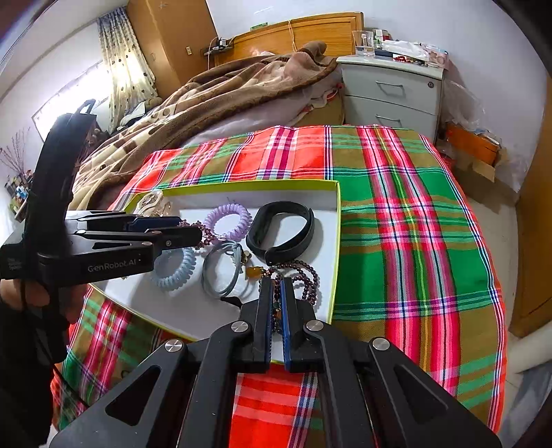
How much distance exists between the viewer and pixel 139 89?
5.519 ft

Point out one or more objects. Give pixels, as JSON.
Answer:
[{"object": "dark beaded bracelet", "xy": [304, 276]}]

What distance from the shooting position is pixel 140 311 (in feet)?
0.563

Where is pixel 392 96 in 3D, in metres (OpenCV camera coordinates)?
(0.423, -0.486, 0.565)

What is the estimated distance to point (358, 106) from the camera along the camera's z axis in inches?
27.28

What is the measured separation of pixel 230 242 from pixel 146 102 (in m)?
2.539

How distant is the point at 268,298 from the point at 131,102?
2780 mm

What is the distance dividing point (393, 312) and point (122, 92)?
283.7 cm

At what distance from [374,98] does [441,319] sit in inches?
31.50

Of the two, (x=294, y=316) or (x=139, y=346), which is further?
(x=139, y=346)

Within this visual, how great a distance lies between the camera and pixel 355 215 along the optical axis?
0.193 m

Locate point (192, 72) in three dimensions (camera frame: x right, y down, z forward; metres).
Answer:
(-0.762, -1.468, 1.450)

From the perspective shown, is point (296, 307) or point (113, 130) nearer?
point (296, 307)

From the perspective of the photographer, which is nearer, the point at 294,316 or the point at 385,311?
the point at 294,316

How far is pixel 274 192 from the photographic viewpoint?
0.208m

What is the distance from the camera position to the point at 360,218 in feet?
0.624

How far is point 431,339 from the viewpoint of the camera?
108 mm

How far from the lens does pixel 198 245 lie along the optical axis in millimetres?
194
